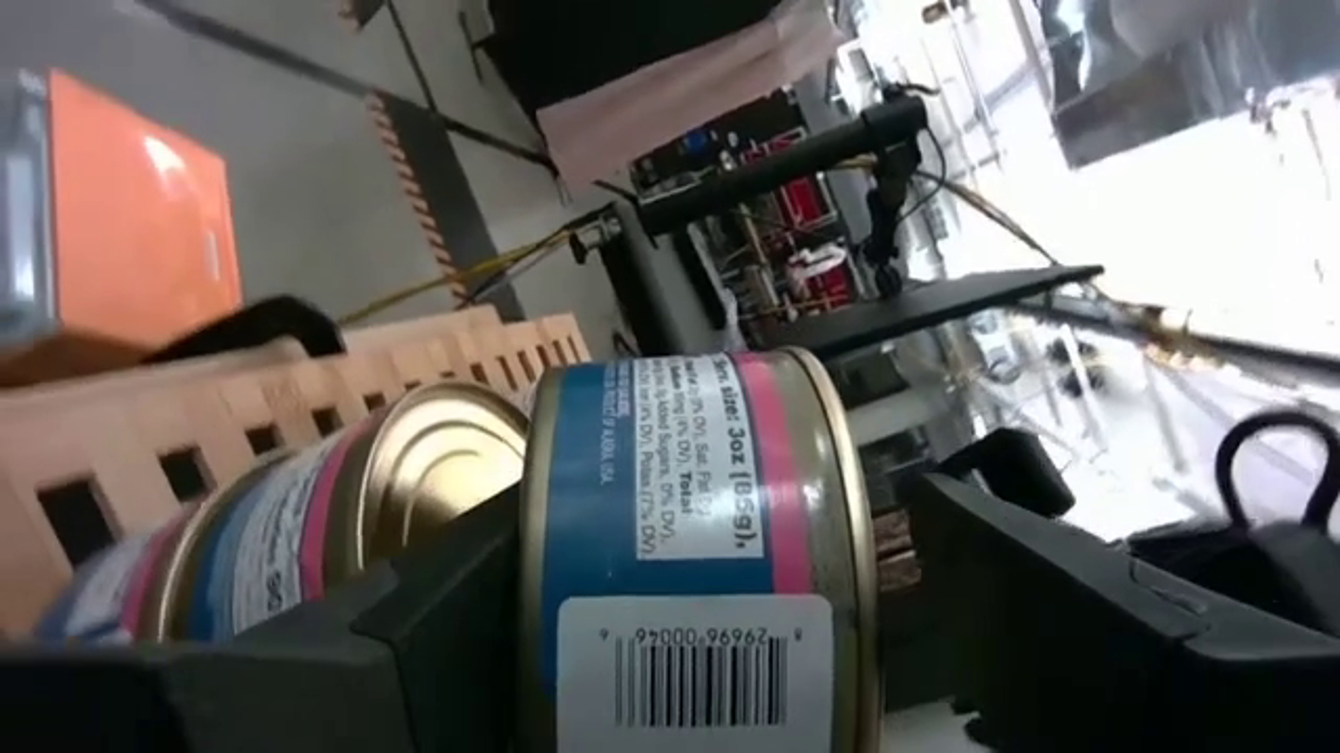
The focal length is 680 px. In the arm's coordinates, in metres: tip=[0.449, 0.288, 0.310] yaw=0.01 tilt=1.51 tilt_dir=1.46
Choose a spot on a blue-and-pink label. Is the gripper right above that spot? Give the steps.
Blue-and-pink label: at (691, 544)
Going straight down, the gripper lands at: (121, 738)
Gap right in the image ≈ -0.015 m (measured parallel to the ground, though from here the point appears right of the landing spot)
Gap up in the image ≈ -0.026 m (measured parallel to the ground, though from here the point appears above the landing spot)
Image right, in the arm's axes = (cos(yaw), sin(yaw)) = (cos(0.01), sin(0.01)) = (1.000, 0.010)
Image up, in the arm's axes = (-sin(yaw), cos(yaw)) = (-0.010, 1.000)
Move = gap right × image right + gap up × image up = -0.015 × (1.000, 0.010) + (-0.026) × (-0.010, 1.000) = (-0.015, -0.026) m
Target = tip + move = (0.449, 0.288) + (-0.015, -0.026) = (0.434, 0.262) m
Length of the move = √((-0.015)² + (-0.026)²) = 0.030 m
Lined up (within 0.02 m)? 0.030 ≥ 0.02, so no
